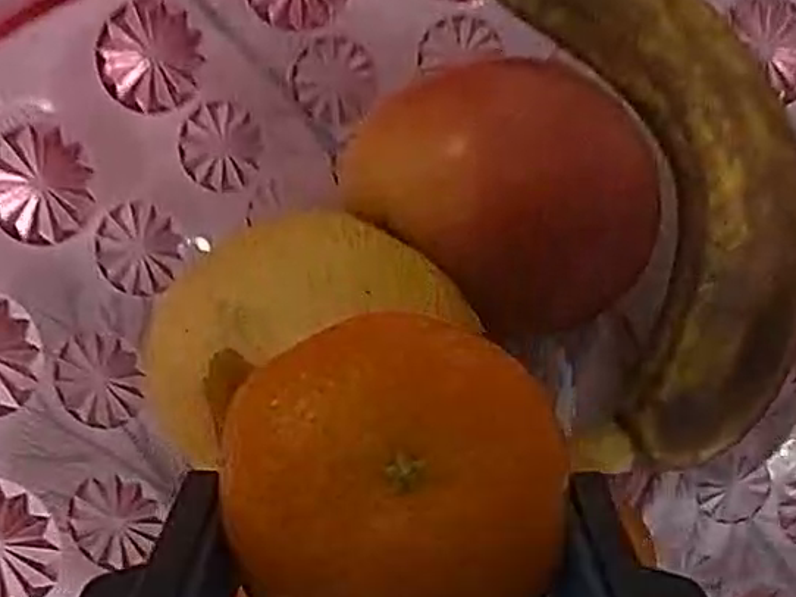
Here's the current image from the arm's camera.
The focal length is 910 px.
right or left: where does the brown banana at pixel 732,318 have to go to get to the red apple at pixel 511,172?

left

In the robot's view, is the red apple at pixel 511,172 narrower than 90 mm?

Yes

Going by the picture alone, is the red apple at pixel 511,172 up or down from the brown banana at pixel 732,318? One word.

up

